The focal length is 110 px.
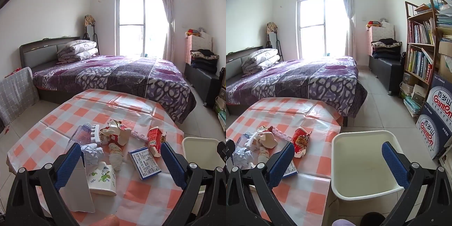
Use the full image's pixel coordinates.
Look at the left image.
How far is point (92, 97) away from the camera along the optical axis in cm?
58.8

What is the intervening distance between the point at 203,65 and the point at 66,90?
1947mm

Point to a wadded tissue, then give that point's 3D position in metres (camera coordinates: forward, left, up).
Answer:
(116, 156), at (0.268, -0.007, -0.116)

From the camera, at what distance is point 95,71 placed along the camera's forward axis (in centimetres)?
79.6

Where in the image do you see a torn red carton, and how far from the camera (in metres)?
(116, 134), 0.308 metres

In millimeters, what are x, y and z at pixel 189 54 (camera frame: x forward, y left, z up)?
(1415, -1422, 1120)

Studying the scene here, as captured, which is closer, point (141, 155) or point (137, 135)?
point (141, 155)

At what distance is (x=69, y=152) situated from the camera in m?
0.089

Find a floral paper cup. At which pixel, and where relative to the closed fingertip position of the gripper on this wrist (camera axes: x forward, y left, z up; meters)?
(103, 178), offset (0.072, 0.033, -0.105)

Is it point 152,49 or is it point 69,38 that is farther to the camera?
point 152,49

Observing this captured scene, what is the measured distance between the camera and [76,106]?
0.524 metres

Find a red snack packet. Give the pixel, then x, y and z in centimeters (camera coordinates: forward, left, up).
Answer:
(155,141), at (28.0, -11.9, -8.0)

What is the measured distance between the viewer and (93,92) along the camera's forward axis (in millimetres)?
663

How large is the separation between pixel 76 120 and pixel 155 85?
0.471 meters

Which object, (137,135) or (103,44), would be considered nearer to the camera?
(137,135)

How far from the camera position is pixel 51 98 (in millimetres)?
1102

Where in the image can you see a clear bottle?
[80, 135]

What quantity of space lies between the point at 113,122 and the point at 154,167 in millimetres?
184

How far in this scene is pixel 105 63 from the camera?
3.565 ft

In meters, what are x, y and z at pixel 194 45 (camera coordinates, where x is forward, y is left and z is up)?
(1.214, -1.424, 1.231)

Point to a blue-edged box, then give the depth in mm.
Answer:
(144, 162), 251 mm

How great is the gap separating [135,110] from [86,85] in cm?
46.7

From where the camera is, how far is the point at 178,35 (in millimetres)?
1560
